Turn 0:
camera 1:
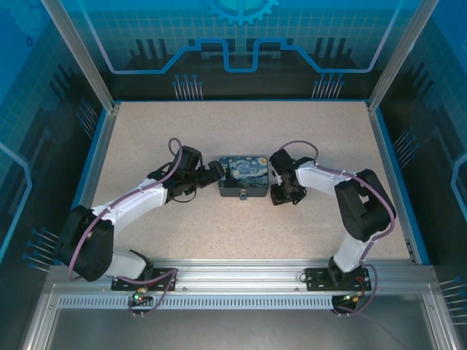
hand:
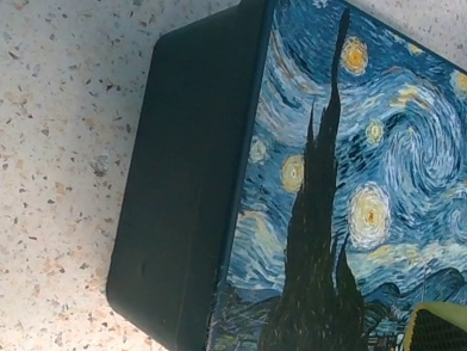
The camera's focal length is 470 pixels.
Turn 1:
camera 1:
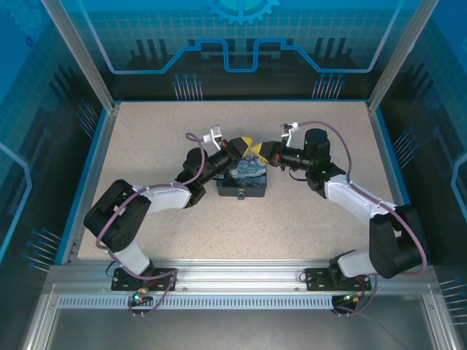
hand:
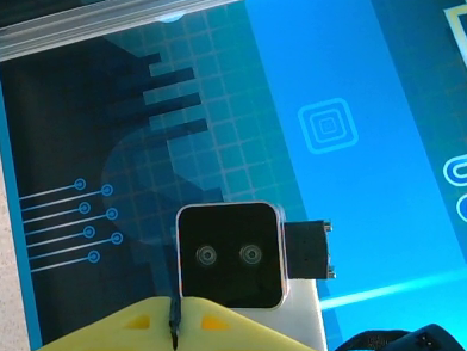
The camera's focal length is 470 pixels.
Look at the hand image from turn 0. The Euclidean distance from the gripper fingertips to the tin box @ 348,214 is 85 millimeters.
